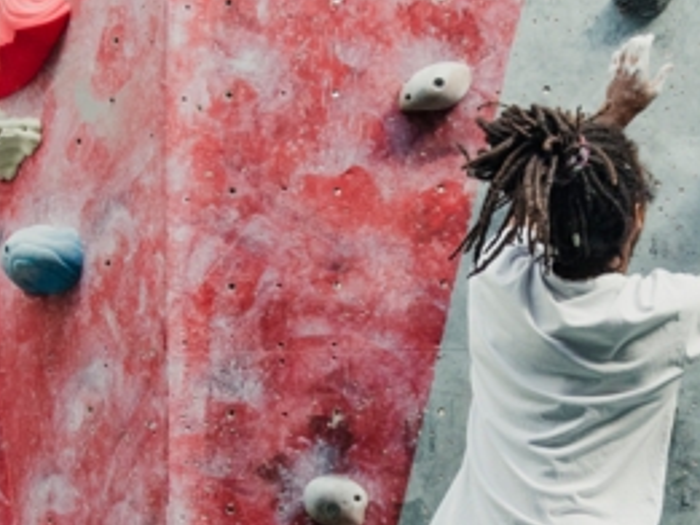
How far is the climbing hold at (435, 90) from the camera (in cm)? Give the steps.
Edge pixels: (400, 90), (471, 83)
True size ~ 14.7 cm
Size in the image = sqrt((471 - 400)**2 + (90 - 83)**2) = 71 px
Focal length ~ 2060 px
Distance = focal length * true size / size in the image = 2060 * 14.7 / 71 = 426.5 cm
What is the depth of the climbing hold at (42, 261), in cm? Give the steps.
Edge pixels: (0, 260), (84, 260)
True size ~ 18.2 cm
Size in the image = 84 - 0 = 84 px
Distance = focal length * true size / size in the image = 2060 * 18.2 / 84 = 446.3 cm
